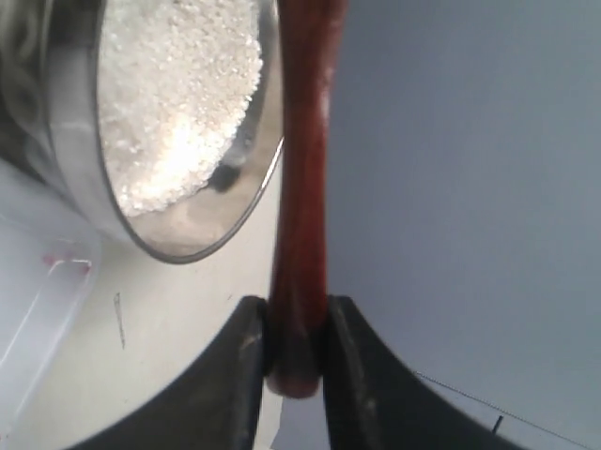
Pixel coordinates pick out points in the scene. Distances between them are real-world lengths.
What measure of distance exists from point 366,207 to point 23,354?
70.2 centimetres

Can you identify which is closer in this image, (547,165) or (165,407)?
(165,407)

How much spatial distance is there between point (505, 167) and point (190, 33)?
2.114 feet

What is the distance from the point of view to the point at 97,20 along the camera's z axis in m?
0.11

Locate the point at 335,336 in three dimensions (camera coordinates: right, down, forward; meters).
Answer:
(0.007, 0.026, 0.094)

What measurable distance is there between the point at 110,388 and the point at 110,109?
0.637ft

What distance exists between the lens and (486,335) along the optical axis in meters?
0.89

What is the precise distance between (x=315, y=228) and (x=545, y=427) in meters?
1.07

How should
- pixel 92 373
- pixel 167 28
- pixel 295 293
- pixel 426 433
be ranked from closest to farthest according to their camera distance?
pixel 426 433
pixel 295 293
pixel 167 28
pixel 92 373

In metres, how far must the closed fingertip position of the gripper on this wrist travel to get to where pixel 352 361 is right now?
0.04

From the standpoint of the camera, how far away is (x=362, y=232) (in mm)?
887

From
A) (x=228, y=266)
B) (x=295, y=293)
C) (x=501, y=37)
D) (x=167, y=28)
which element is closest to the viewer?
(x=295, y=293)

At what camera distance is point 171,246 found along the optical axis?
17.9cm

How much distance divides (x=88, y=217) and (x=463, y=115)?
2.171 feet

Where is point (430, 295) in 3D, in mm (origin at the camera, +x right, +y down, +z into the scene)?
(253, 174, 897)

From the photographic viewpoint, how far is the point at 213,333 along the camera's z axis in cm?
39.3

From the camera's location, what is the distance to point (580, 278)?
0.77m

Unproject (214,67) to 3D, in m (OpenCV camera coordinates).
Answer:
(-0.038, -0.063, 0.209)

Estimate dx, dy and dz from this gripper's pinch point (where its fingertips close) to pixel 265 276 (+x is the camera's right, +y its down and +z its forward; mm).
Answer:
(-35, 41, 358)

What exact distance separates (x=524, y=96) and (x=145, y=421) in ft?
2.35

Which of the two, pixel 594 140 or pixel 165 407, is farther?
pixel 594 140

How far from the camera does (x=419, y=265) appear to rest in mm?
872

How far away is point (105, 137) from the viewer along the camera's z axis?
0.15 metres

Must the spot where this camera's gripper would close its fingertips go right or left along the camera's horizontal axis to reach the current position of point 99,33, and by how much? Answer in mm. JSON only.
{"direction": "left", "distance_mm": 47}

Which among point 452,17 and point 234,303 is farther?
point 452,17

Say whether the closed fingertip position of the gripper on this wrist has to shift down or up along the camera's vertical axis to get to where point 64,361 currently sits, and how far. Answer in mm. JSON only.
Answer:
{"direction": "down", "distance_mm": 44}

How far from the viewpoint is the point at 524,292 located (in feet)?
2.68
